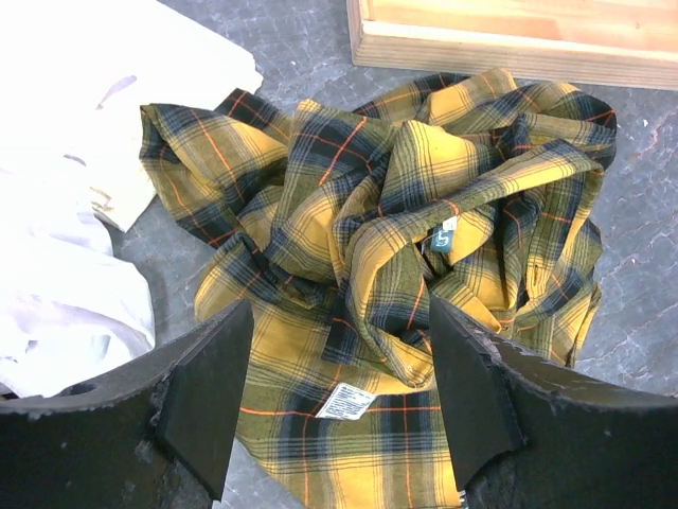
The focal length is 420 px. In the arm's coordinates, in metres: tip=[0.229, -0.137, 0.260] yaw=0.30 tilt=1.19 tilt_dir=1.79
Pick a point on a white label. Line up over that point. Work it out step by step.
White label: at (343, 400)
Where the gripper would land: (292, 349)
Offset right in the picture ≈ 0.042 m
Offset up in the picture ≈ -0.040 m
Picture right, in the arm's axes = (cos(yaw), sin(yaw)) = (cos(0.30), sin(0.30)) = (0.955, 0.296)
Picture up, in the arm's axes = (-sin(yaw), cos(yaw)) = (-0.296, 0.955)
Move = offset right · picture right + offset up · picture up = 0.042 · (0.955, 0.296) + (-0.040) · (-0.296, 0.955) = (0.052, -0.026) m
Goal = tip + move = (0.229, -0.137) + (0.052, -0.026) = (0.281, -0.163) m
Length of the move = √(0.052² + (-0.026)²) = 0.058 m
Already lined up (within 0.02 m)? 0.058 ≥ 0.02, so no
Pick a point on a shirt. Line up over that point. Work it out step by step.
Shirt: at (403, 192)
Where the gripper would land: (292, 349)
Offset right in the picture ≈ 0.066 m
Offset up in the picture ≈ 0.102 m
Picture right, in the arm's axes = (cos(yaw), sin(yaw)) = (cos(0.30), sin(0.30)) = (0.955, 0.296)
Picture up, in the arm's axes = (-sin(yaw), cos(yaw)) = (-0.296, 0.955)
Move = offset right · picture right + offset up · picture up = 0.066 · (0.955, 0.296) + 0.102 · (-0.296, 0.955) = (0.033, 0.117) m
Goal = tip + move = (0.229, -0.137) + (0.033, 0.117) = (0.262, -0.020) m
Length of the move = √(0.033² + 0.117²) = 0.122 m
Already lined up (within 0.02 m)? 0.122 ≥ 0.02, so no
